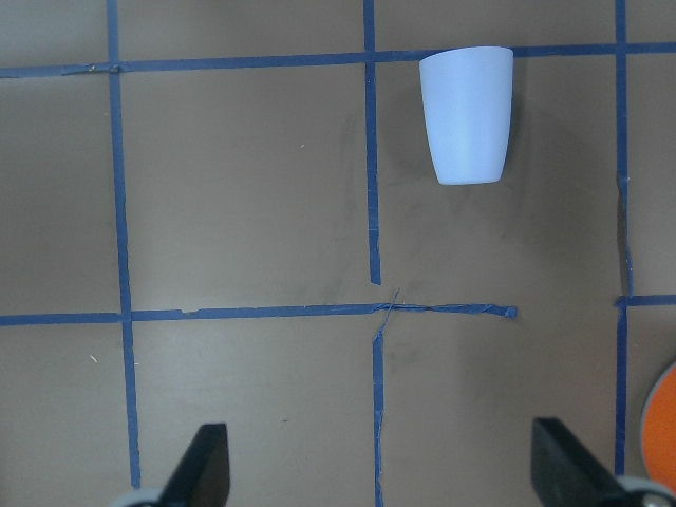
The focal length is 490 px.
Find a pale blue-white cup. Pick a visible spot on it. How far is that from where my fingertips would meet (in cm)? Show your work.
Where the fingertips would meet: at (376, 431), depth ≈ 16.0 cm
Pale blue-white cup: at (466, 83), depth ≈ 39.6 cm
Forward = object depth - fingertip depth = 39.6 - 16.0 = 23.6 cm
Right of the fingertips ≈ 9.0 cm
Down from the fingertips ≈ -19.6 cm
Total distance = sqrt(forward^2 + right^2 + down^2) = sqrt(23.6^2 + 9.0^2 + (-19.6)^2) = 32.0 cm
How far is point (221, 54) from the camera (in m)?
0.462
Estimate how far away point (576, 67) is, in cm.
46.1
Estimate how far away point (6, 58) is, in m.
0.464
